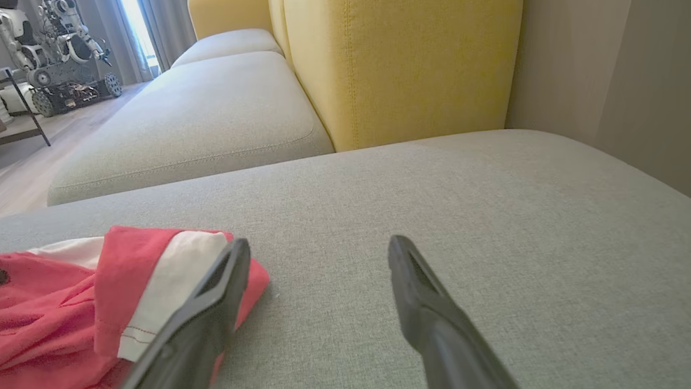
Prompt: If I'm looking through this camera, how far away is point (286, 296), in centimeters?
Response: ~24.1 centimeters

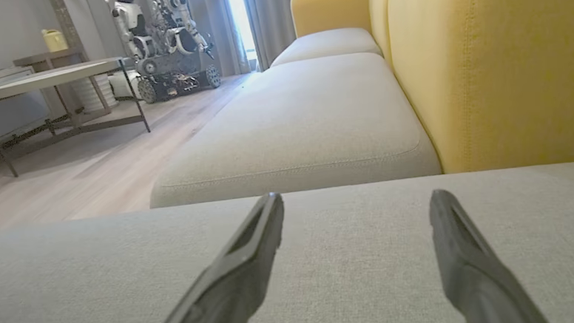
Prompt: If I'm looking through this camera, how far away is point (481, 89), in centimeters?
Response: ~50.9 centimeters

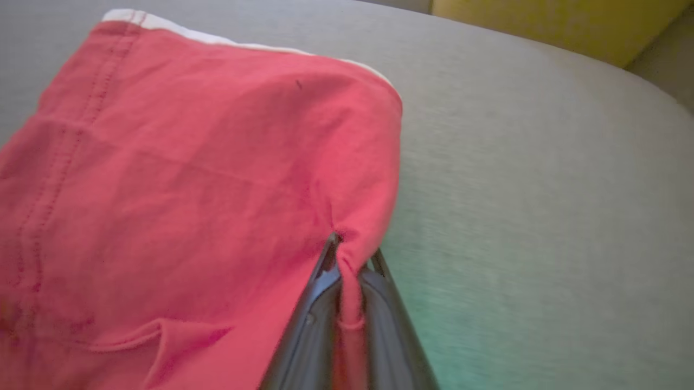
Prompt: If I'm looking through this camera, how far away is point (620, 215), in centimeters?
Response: ~17.1 centimeters

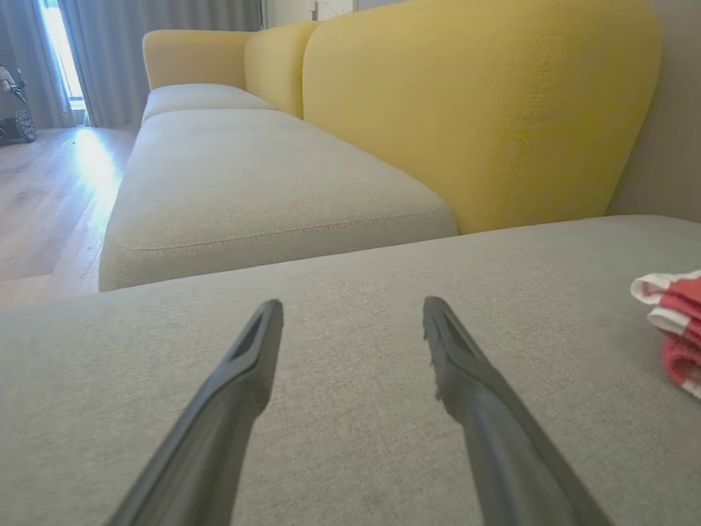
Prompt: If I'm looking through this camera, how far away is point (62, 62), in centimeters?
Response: ~271.8 centimeters

